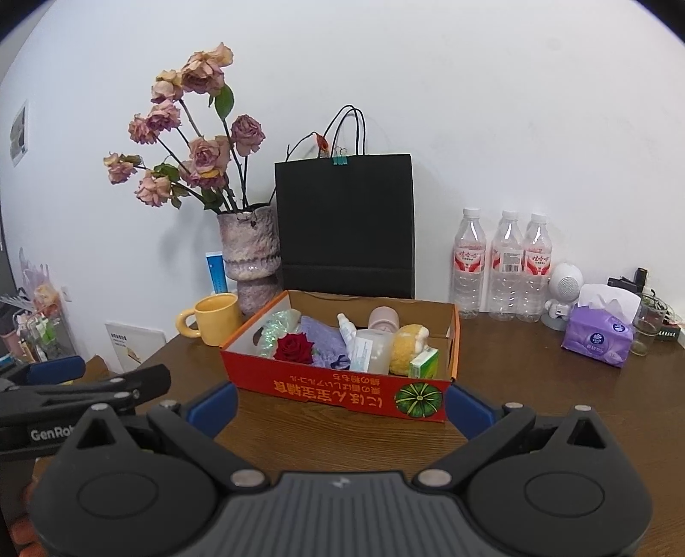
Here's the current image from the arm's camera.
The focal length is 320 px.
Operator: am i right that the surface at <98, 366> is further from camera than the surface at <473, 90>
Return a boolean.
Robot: True
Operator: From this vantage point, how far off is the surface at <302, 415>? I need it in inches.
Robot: 16.4
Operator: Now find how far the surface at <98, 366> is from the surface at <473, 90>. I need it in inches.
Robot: 68.4
